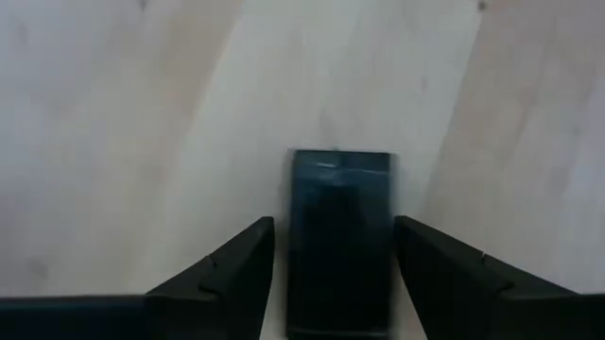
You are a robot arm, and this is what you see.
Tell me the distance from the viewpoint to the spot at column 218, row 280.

Approx. 63 millimetres

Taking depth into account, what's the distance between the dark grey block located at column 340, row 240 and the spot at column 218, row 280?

Approx. 45 millimetres

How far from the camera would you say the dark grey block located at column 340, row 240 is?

Approx. 98 millimetres

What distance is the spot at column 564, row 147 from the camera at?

Approx. 112 millimetres

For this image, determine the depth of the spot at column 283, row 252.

Approx. 105 millimetres

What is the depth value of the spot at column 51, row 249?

Approx. 113 millimetres

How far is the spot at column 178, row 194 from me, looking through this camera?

Approx. 112 millimetres

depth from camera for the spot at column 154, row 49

Approx. 119 millimetres

